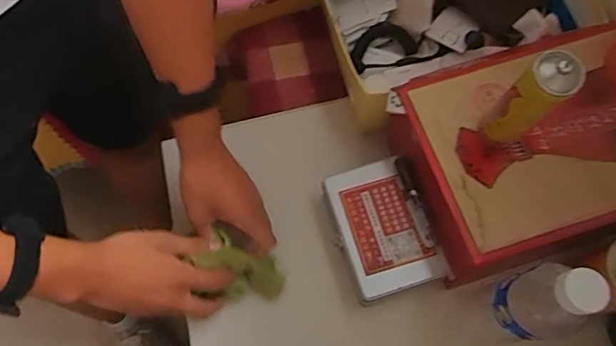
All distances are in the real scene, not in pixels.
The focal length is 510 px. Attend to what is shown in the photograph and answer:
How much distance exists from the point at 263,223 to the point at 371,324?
17.1 centimetres

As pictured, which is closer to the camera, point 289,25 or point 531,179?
point 531,179

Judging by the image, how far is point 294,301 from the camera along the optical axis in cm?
59.7

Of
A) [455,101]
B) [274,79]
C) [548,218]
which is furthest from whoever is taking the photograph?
[274,79]

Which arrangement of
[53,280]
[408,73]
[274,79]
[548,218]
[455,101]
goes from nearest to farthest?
[53,280]
[548,218]
[455,101]
[408,73]
[274,79]

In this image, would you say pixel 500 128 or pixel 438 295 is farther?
pixel 438 295

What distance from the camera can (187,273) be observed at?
0.505 m

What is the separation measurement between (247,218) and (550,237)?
284 mm

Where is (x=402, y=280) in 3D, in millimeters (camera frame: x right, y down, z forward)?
(100, 113, 540)

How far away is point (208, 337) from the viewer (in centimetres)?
58.2

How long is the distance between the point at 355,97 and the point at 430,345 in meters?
0.313

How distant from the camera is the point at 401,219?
565 mm

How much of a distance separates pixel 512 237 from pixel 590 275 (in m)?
0.103

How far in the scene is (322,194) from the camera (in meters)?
0.625

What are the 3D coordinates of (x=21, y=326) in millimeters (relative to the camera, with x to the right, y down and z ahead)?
(-966, 518, 1726)

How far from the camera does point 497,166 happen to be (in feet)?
1.653

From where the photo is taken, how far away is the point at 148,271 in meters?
0.483

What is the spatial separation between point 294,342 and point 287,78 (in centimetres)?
34.6

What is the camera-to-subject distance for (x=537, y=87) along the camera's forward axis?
38.5 centimetres

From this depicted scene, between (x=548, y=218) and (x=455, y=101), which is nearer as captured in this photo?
(x=548, y=218)

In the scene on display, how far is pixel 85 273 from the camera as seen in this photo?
1.460 feet

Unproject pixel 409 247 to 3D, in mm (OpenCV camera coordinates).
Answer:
(110, 80, 552)

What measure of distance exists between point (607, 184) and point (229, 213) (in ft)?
1.218
